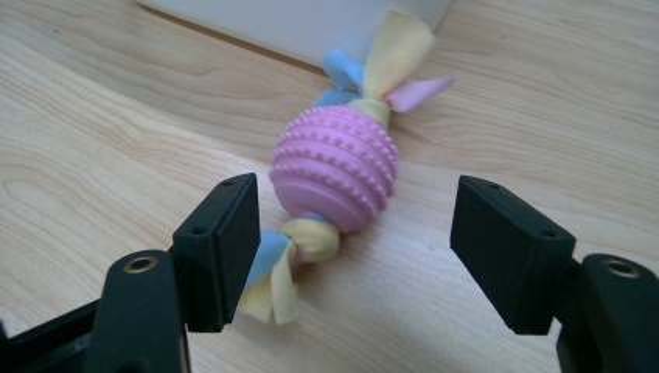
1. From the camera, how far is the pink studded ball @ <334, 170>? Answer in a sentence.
It's 5.2 inches away.
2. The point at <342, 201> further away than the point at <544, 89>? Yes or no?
No
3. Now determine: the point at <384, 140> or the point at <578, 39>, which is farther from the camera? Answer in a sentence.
The point at <578, 39>, it's more distant.
